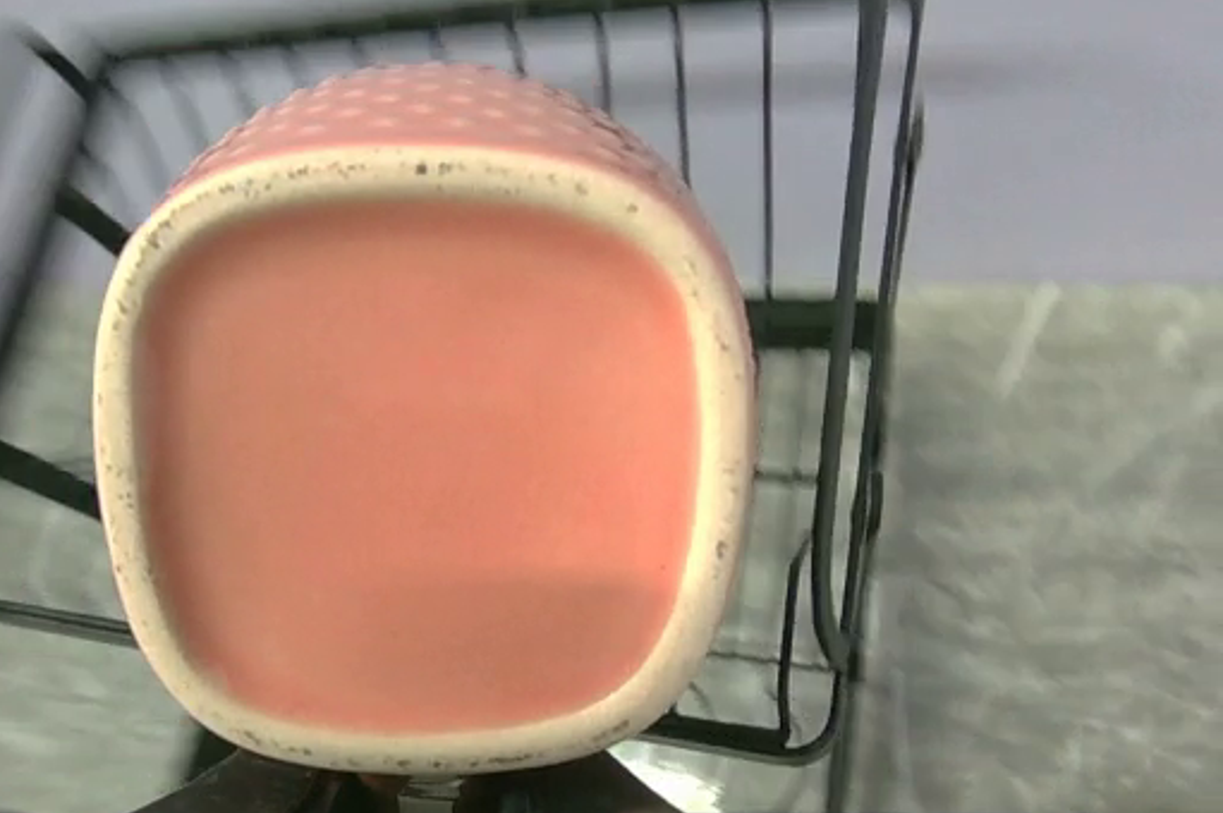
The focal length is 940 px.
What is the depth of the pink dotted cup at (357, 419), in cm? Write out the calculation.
Physical span ≈ 5.5 cm
Edges: (94, 419), (755, 419)
Span in the image = 755 - 94 = 661 px
Distance from the camera = focal length × physical span / span in the image = 940 × 5.5 / 661 = 7.8 cm
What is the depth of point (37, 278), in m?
0.317
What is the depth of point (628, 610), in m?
0.082
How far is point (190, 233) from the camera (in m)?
0.073
